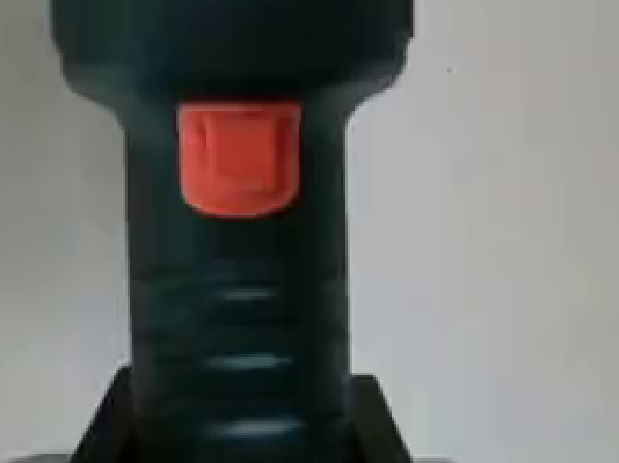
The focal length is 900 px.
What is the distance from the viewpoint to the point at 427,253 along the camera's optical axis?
18.37 inches

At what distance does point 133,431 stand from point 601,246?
0.398m

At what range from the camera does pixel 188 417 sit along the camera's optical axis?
0.128 metres

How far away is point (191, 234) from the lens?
0.121m

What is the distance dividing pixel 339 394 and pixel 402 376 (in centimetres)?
40.9

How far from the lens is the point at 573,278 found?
19.63 inches

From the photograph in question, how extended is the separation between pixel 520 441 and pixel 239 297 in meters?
0.523

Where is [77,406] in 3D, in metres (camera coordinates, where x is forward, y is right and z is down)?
(0.514, -0.129, 0.096)

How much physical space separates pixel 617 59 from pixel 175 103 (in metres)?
0.334

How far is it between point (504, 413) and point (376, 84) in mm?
493

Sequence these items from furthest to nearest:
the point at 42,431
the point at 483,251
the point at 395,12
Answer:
the point at 42,431, the point at 483,251, the point at 395,12

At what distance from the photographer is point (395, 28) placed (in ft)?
0.388

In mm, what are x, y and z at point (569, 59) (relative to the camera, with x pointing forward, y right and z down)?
(398, 116, -78)

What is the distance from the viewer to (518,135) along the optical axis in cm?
42.4

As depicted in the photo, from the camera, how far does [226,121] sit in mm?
114

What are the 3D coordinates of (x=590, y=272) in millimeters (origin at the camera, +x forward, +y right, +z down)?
(498, 153, 21)

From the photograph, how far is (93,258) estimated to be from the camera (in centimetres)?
44.3

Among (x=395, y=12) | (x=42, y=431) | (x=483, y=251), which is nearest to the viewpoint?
(x=395, y=12)

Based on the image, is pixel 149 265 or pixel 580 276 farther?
pixel 580 276

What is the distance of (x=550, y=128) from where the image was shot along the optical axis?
1.390 ft

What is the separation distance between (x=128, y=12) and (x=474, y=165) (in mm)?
339

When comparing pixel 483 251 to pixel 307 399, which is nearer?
pixel 307 399

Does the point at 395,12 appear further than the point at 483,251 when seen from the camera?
No
